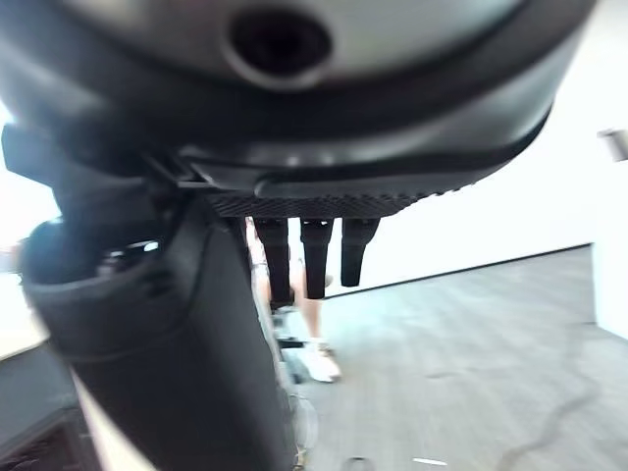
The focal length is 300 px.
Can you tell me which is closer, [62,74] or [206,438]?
[62,74]

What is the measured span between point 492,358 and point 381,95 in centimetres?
144.0

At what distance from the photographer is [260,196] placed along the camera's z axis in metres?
0.066

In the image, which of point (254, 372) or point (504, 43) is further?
point (254, 372)

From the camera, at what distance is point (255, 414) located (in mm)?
74

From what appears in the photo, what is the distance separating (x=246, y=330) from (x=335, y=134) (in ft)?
0.161

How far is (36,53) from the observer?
0.038m

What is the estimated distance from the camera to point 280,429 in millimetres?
82

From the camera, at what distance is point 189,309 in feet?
0.197

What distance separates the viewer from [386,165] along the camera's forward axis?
0.194 feet

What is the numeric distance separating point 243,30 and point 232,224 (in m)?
0.048

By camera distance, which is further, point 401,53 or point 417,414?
point 417,414

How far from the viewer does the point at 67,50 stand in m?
0.039

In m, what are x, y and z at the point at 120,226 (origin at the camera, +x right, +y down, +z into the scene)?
(-0.036, -0.004, 0.056)

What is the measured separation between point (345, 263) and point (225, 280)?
0.275 feet

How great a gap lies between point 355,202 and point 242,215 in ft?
0.097

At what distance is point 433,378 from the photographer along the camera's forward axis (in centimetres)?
119.3

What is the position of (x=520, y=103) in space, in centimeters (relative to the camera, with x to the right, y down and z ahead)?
(3.6, -2.5, 5.2)

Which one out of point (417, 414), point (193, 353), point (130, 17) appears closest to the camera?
point (130, 17)

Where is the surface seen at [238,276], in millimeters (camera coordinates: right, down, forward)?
(-18, 7, 71)

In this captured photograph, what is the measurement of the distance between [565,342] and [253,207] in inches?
60.50

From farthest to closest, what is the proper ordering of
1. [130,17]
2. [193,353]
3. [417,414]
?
[417,414] → [193,353] → [130,17]

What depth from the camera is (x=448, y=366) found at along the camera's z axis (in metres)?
1.233
